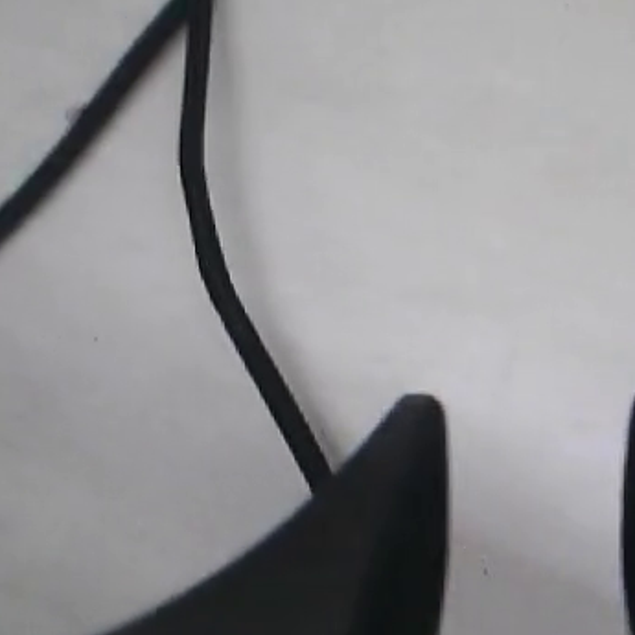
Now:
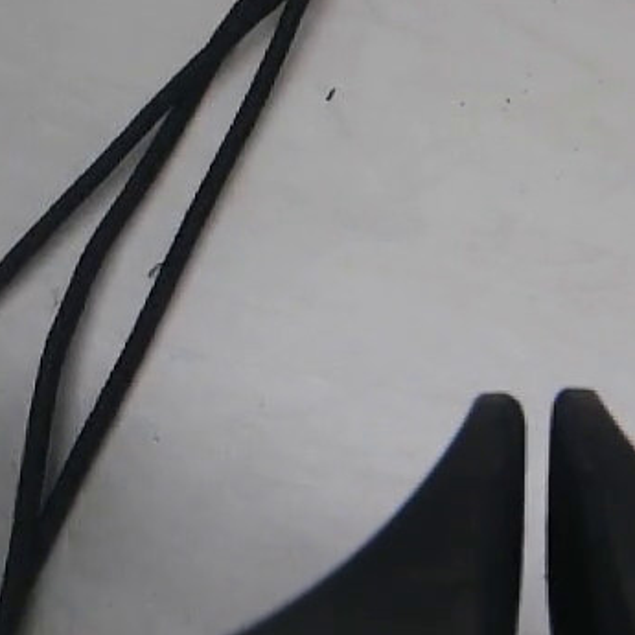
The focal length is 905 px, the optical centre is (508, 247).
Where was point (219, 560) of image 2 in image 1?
[160, 464]
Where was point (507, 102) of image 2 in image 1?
out of view
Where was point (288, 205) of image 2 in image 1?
[233, 66]
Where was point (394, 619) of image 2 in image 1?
on the gripper
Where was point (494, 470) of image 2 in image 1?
on the gripper
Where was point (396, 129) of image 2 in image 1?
out of view
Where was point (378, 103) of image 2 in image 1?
out of view
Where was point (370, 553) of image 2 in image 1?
on the gripper
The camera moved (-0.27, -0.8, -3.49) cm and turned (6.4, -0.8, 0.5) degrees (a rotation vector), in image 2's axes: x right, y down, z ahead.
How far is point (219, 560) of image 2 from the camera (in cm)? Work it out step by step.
In image 1: (160, 464)
Lens distortion: small
Without the rotation = (160, 464) rotated by (-6.4, 0.8, -0.5) degrees = (165, 576)
Disparity in x = 165 − 219 = -54 px
Pixels from centre = 165 − 508 = -343 px
Depth = (focal length × move right − pixels from centre × move ahead) ÷ disparity = (905 × (-0.27) − (-343) × (-3.49)) ÷ (-54) = (-244.35 − 1197.07) ÷ (-54) = -1441.42 ÷ (-54) = 26.7 cm
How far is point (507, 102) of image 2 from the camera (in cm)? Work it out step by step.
In image 1: out of view, so can't triangulate
Depth ≈ 32.0 cm
